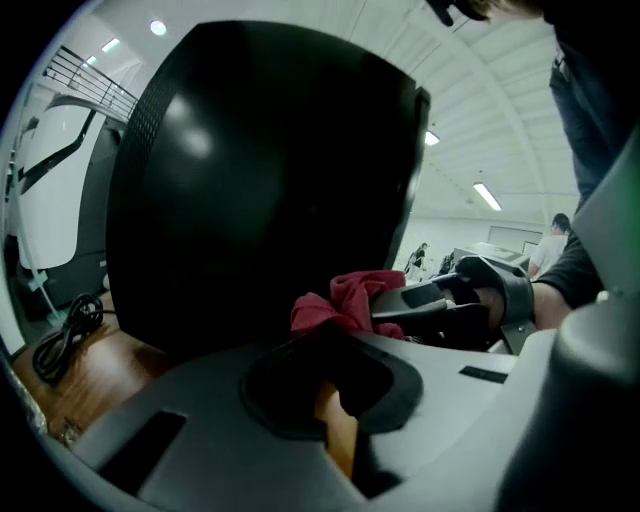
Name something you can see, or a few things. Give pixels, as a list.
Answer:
- coiled black cable [65,331]

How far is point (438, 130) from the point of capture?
1639mm

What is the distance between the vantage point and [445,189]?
3.06m
